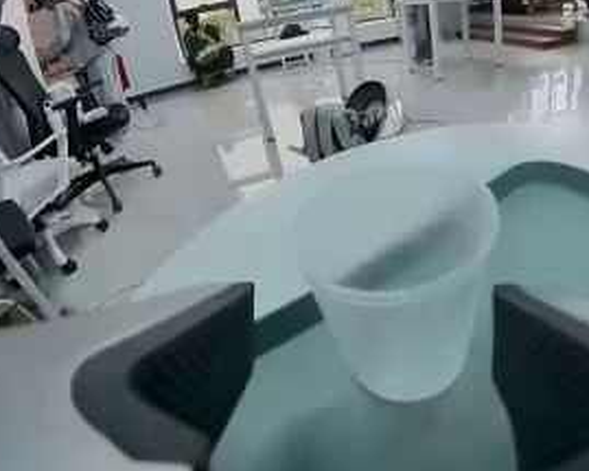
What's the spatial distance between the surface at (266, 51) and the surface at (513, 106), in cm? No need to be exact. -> Roughly 171 centimetres.
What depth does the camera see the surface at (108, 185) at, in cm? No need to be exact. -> Roughly 188 centimetres.
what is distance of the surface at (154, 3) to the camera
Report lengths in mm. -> Roughly 3806 millimetres.
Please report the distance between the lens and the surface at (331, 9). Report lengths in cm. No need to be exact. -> Roughly 167 centimetres.
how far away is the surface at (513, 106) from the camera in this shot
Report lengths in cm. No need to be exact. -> Roughly 178 centimetres.
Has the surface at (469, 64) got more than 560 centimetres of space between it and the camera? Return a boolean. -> False
